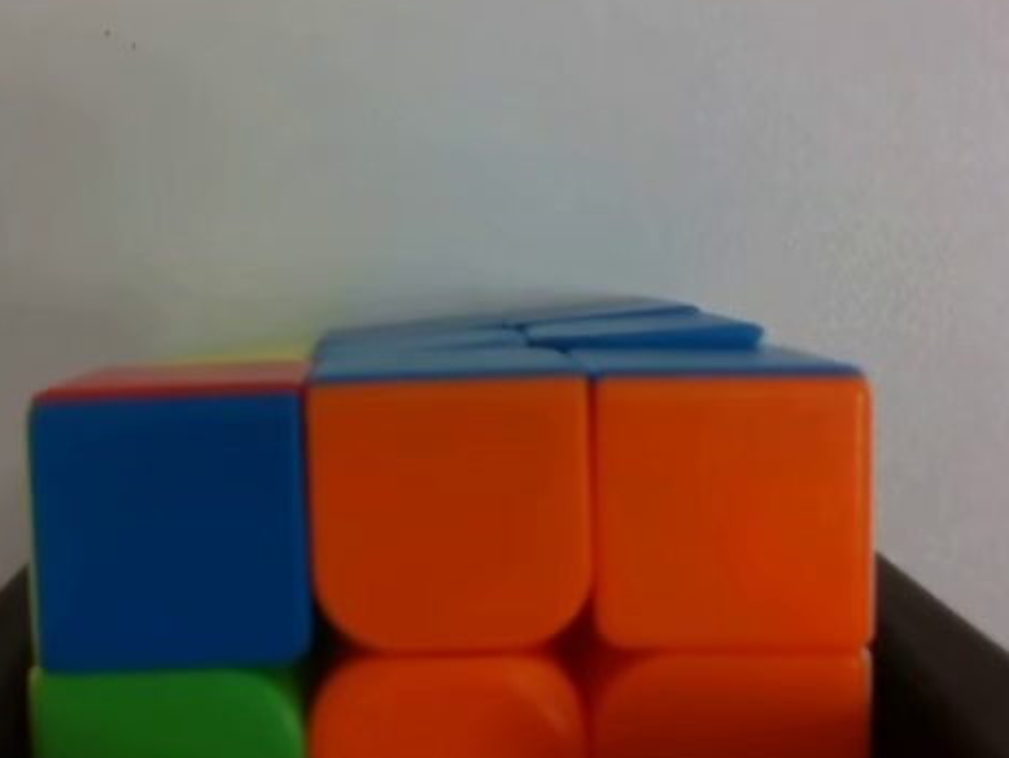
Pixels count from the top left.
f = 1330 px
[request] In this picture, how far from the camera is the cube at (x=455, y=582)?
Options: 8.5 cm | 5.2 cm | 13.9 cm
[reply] 8.5 cm
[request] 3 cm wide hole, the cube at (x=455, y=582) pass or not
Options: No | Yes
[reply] Yes
